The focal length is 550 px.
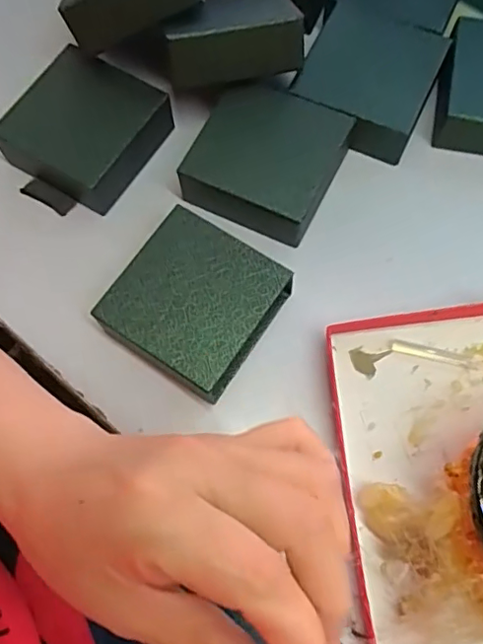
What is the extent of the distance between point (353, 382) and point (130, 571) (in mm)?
207

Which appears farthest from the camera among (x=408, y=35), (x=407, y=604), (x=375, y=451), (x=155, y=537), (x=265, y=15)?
(x=408, y=35)

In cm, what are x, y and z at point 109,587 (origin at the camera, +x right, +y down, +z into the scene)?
(-4.3, 8.7, 18.0)

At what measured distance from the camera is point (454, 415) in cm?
33.5

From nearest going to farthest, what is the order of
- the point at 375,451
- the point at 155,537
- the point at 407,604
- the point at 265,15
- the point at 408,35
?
the point at 155,537
the point at 407,604
the point at 375,451
the point at 265,15
the point at 408,35

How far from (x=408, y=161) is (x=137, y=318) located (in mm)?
232

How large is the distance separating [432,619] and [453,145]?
1.022 ft

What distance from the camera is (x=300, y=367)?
0.356 metres

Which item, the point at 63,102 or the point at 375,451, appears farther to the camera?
the point at 63,102

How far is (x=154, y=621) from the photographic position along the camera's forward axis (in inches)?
7.14

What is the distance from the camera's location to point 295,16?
0.358 meters

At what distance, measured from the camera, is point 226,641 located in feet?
0.578

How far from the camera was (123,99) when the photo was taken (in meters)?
0.381

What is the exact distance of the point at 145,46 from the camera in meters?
0.394

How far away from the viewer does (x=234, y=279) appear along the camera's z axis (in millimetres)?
338

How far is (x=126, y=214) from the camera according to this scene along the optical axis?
396 millimetres

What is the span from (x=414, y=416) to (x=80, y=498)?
22.1 centimetres

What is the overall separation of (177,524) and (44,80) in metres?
0.346

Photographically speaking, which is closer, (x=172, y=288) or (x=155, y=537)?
(x=155, y=537)

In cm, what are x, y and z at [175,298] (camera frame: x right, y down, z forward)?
(-4.0, -1.4, 33.5)

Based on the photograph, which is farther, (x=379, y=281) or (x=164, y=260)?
(x=379, y=281)

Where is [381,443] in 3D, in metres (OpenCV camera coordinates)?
(0.085, 0.074, 0.334)

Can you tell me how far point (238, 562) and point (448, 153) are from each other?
35.4cm
